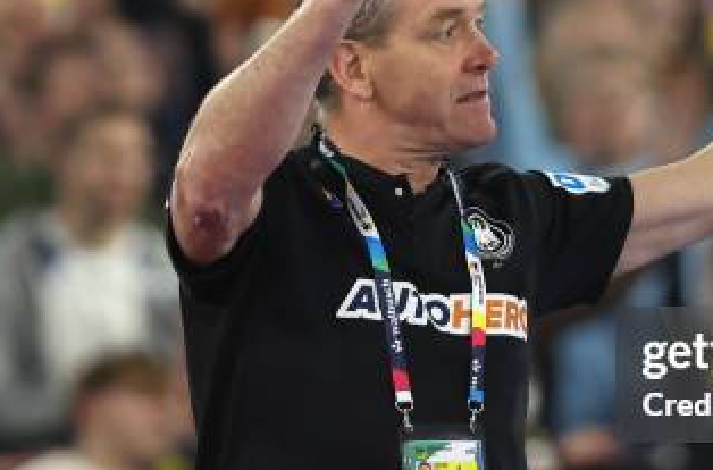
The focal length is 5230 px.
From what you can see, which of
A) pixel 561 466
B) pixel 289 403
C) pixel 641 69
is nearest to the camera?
pixel 289 403

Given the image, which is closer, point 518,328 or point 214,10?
point 518,328

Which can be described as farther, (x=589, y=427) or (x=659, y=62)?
(x=659, y=62)

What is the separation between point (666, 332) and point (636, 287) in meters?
5.17

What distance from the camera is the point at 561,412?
15.2m

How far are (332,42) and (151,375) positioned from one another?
7596 mm

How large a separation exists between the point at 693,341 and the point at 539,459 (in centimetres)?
462

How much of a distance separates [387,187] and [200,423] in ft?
1.69

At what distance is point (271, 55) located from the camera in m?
7.49

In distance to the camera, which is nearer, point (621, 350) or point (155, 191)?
point (621, 350)

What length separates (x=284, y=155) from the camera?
791cm

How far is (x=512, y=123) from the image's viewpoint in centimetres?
1812

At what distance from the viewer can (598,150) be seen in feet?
56.5

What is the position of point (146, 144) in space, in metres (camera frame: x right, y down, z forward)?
(-0.67, -0.29, 16.73)

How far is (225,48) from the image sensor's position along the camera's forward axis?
1914 centimetres

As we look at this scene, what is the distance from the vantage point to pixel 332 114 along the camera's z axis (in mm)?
8636

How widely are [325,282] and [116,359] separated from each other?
6922mm

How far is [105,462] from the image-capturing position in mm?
14782

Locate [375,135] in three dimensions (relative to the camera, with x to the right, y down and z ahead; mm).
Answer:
(31, -162, 8502)

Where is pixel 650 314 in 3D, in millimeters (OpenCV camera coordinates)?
(583, 158, 10364)

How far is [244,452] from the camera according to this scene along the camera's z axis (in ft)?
26.1

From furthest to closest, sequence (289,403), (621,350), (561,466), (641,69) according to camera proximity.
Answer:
(641,69), (561,466), (621,350), (289,403)

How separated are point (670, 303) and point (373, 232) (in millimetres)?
7250
